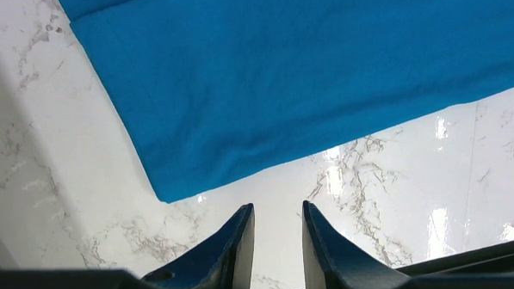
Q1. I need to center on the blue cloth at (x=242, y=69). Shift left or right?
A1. left

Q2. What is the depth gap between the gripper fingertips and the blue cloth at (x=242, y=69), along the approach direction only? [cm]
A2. 10.5

